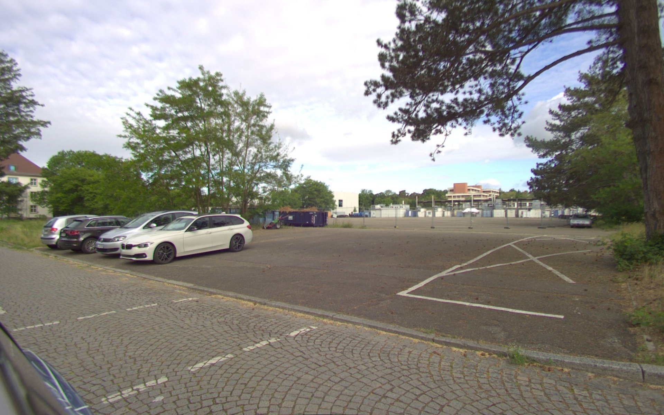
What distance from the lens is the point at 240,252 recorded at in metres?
12.9

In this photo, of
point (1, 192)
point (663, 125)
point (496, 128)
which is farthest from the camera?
point (1, 192)

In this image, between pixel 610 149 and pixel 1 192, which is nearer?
pixel 610 149

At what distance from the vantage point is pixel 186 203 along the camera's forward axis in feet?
63.8

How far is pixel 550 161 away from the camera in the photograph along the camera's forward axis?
4231 cm

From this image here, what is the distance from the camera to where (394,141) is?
11.1m

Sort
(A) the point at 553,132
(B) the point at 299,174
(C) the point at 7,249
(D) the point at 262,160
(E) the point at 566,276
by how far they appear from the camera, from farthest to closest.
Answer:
(A) the point at 553,132 → (B) the point at 299,174 → (D) the point at 262,160 → (C) the point at 7,249 → (E) the point at 566,276

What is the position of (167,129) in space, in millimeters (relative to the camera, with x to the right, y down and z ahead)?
(-9277, -4345, 20071)

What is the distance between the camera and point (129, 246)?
34.6ft

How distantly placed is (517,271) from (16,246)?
2236 centimetres

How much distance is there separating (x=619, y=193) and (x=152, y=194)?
137 ft

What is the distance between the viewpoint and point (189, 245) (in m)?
11.3

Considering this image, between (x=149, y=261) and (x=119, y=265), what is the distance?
1199mm

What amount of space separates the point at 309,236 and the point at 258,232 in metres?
5.25

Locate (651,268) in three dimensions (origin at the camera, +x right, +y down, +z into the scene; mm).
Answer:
(6877, 1278, 7309)

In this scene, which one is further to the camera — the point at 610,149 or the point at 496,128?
the point at 610,149

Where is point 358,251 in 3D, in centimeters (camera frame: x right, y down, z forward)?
(111, 156, 1219)

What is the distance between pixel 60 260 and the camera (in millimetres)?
12867

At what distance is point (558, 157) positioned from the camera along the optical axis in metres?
37.4

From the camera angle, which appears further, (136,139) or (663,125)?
(136,139)

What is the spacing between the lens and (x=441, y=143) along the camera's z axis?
1172 cm

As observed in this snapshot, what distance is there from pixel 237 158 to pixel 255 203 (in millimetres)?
3824

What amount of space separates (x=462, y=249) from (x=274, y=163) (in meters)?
17.2
